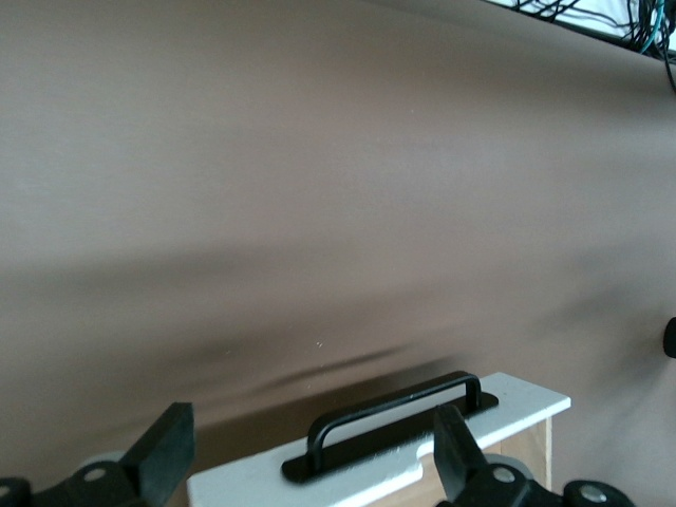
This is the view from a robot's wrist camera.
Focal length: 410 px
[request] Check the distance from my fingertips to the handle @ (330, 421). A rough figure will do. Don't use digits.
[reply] Fifteen centimetres
